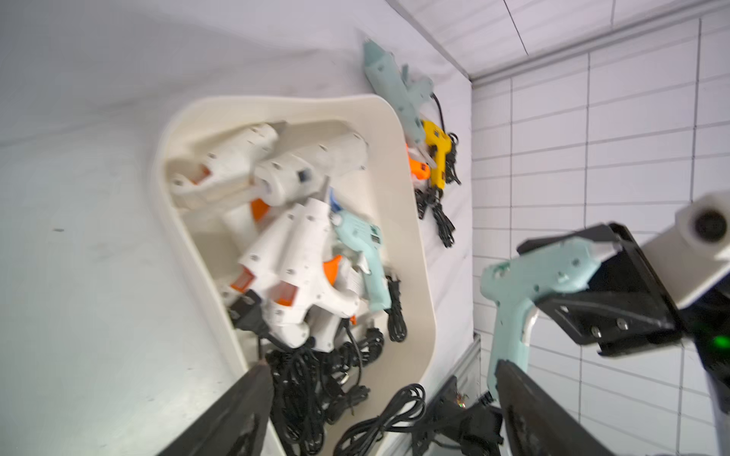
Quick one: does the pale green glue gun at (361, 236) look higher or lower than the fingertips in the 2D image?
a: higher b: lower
a: higher
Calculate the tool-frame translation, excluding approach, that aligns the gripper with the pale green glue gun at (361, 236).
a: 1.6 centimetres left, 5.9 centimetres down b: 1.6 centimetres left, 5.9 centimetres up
a: 1.6 centimetres left, 5.9 centimetres down
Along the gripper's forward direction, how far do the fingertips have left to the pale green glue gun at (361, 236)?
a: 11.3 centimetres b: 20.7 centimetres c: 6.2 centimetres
b: 20.7 centimetres
